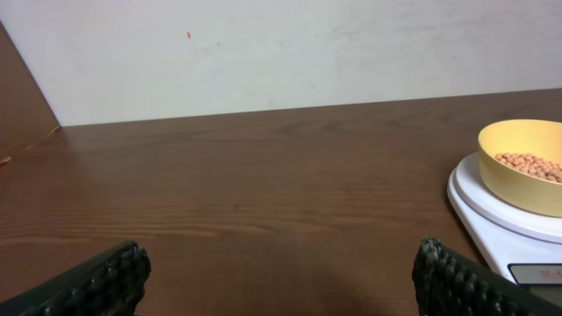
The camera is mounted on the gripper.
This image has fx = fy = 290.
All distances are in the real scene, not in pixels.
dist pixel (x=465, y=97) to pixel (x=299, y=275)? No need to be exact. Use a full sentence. The 3D distance between pixel (x=465, y=97) and pixel (x=299, y=275) comes to 21 in.
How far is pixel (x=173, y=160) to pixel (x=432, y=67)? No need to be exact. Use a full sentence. The estimated distance from pixel (x=432, y=67) to pixel (x=173, y=160) is 20 in.
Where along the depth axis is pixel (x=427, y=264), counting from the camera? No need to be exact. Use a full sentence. Along the camera's viewing axis, pixel (x=427, y=264) is 4 in out.
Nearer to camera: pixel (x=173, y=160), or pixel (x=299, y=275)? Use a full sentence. Between pixel (x=173, y=160) and pixel (x=299, y=275), the one more in the foreground is pixel (x=299, y=275).
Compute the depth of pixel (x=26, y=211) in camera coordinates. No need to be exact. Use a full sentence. Pixel (x=26, y=211) appears at a camera distance of 15 in.
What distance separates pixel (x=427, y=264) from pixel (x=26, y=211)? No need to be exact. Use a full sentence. The real-world distance between pixel (x=427, y=264) and pixel (x=26, y=211) is approximately 20 in.
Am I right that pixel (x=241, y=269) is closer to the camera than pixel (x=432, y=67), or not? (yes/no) Yes
